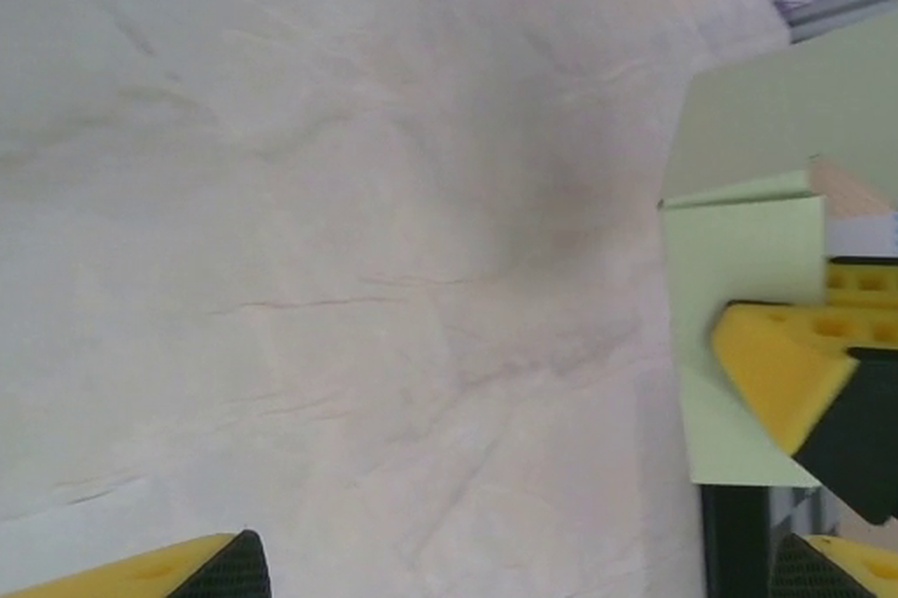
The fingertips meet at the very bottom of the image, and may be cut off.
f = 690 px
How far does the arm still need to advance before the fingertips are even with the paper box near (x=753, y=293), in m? Approx. 0.103 m
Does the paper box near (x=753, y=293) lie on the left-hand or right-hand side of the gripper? Right
